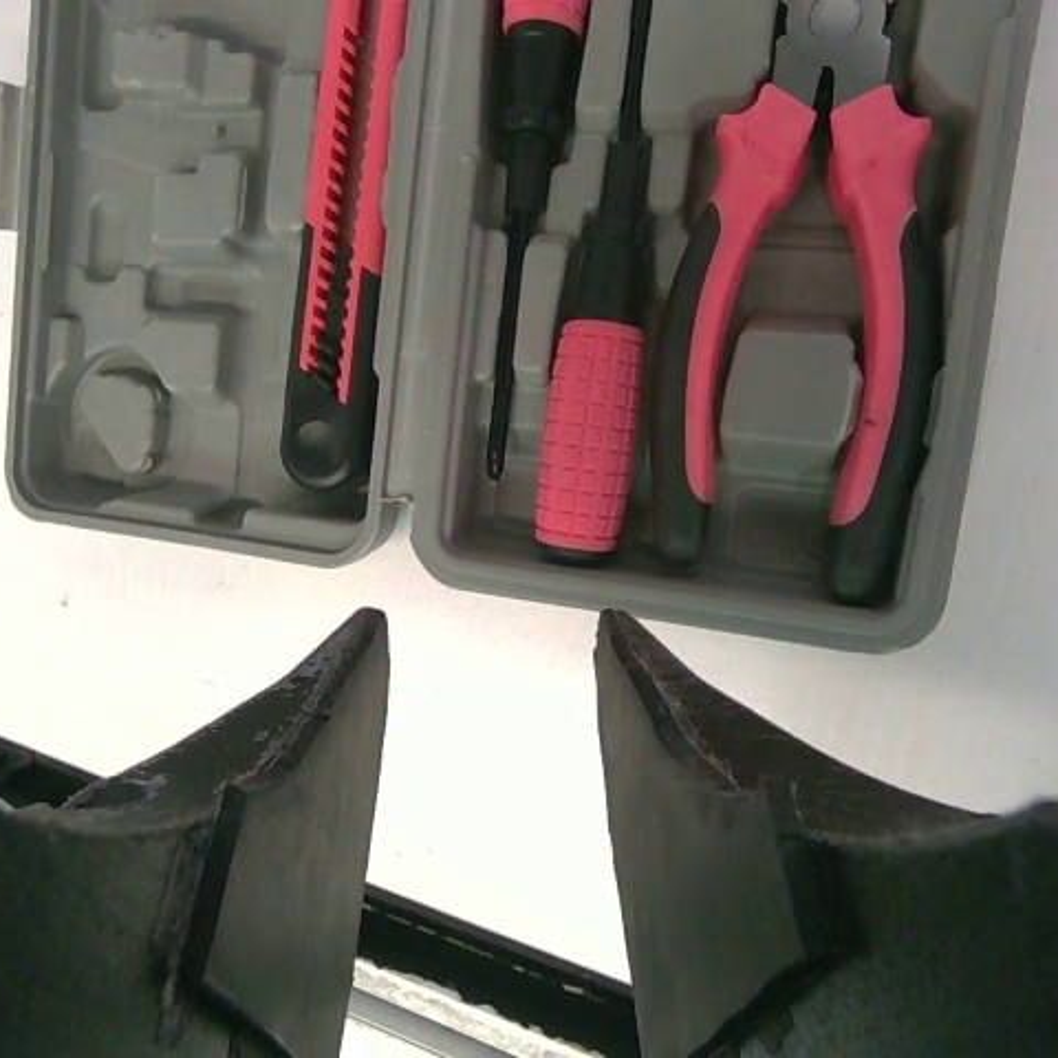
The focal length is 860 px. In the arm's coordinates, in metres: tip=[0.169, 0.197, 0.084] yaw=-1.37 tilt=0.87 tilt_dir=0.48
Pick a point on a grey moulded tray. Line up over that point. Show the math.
Grey moulded tray: pixel (144, 166)
Going straight down, the gripper lands at: (562, 585)
Offset right in the picture ~ -0.129 m
Offset up in the picture ~ 0.114 m
Picture right, in the arm's axes = (cos(yaw), sin(yaw)) = (cos(-1.37), sin(-1.37)) = (0.199, -0.980)
Picture up, in the arm's axes = (-sin(yaw), cos(yaw)) = (0.980, 0.199)
Move = offset right * picture right + offset up * picture up = -0.129 * (0.199, -0.980) + 0.114 * (0.980, 0.199) = (0.086, 0.149) m
Target = tip + move = (0.169, 0.197) + (0.086, 0.149) = (0.255, 0.346) m
Length of the move = sqrt(0.086**2 + 0.149**2) = 0.172 m
Lined up already (within 0.02 m)? 0.172 >= 0.02, so no
